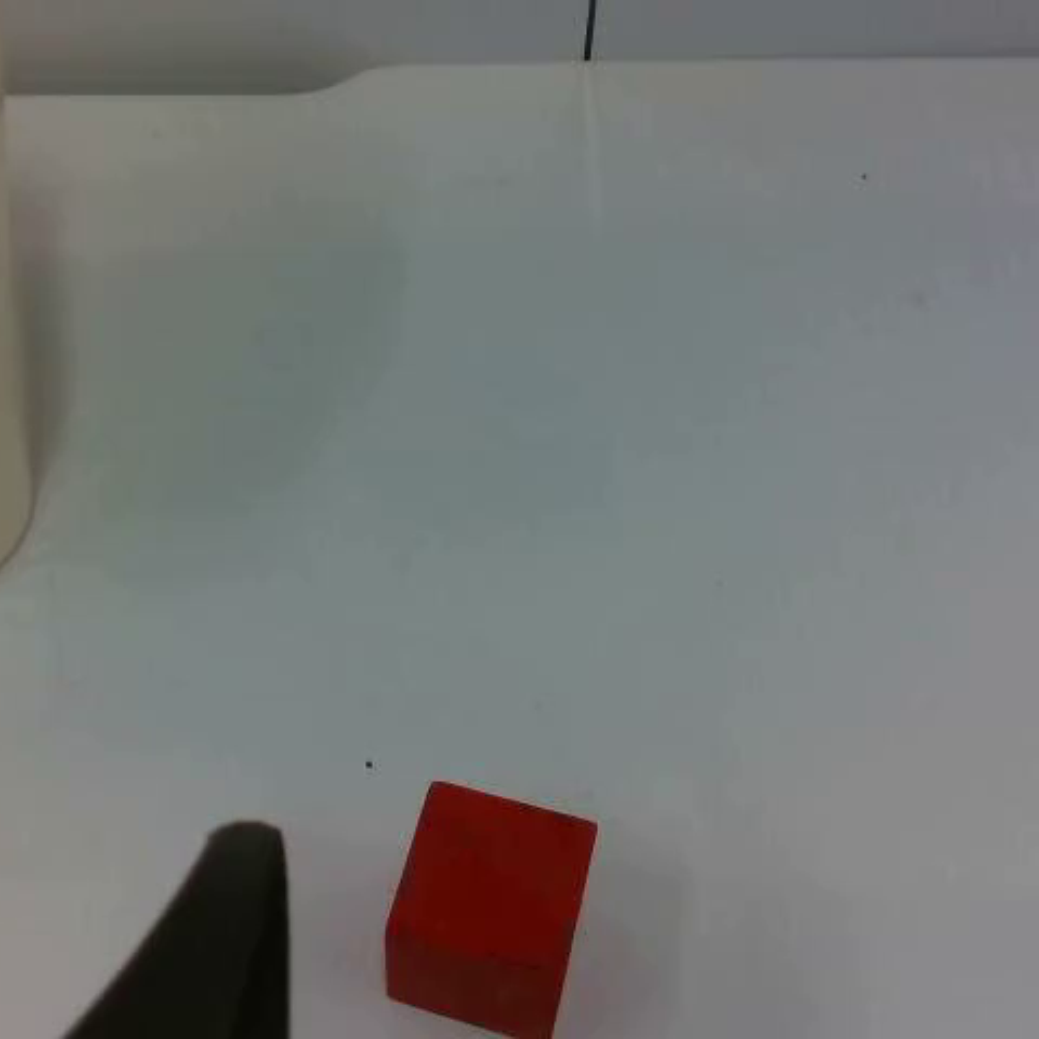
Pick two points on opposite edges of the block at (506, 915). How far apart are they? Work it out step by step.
Physical size: about 4.7 cm
Opposite edges: (396, 891), (573, 931)
Size in the image = sqrt((573 - 396)^2 + (931 - 891)^2) = 181 px
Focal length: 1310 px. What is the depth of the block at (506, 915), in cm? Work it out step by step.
Depth = focal length * physical size / size in the image = 1310 * 4.7 / 181 = 34.0 cm
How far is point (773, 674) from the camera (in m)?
0.459
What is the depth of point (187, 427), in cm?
55.4
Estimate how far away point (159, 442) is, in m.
0.547
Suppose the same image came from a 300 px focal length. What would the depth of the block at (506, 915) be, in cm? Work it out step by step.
Depth = focal length * physical size / size in the image = 300 * 4.7 / 181 = 7.8 cm
